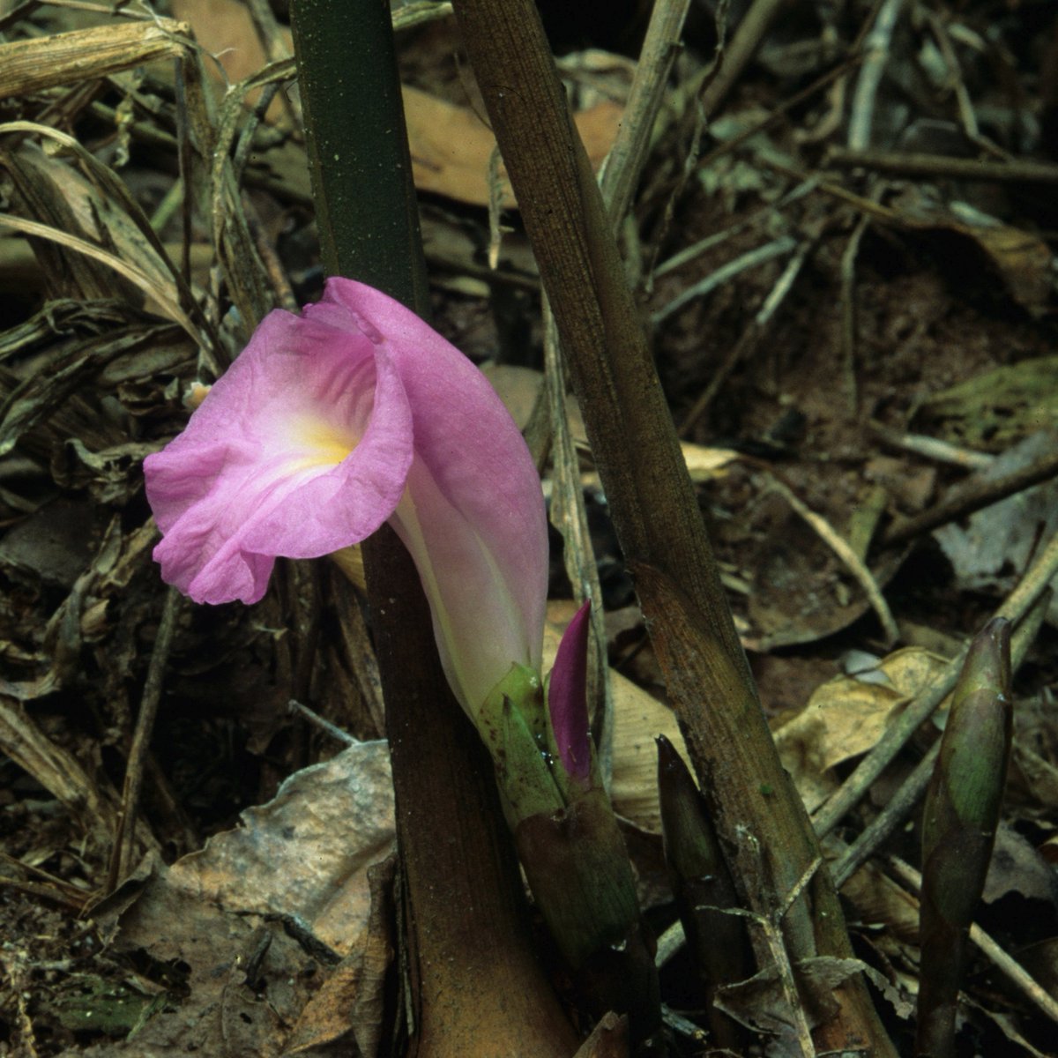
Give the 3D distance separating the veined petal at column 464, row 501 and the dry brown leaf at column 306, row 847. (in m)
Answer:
0.096 m
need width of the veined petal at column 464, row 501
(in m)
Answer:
0.021 m
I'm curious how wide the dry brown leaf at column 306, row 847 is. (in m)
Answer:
0.036 m
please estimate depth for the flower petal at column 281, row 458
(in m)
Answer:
0.249 m
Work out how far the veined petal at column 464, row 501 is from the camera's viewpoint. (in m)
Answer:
0.256 m
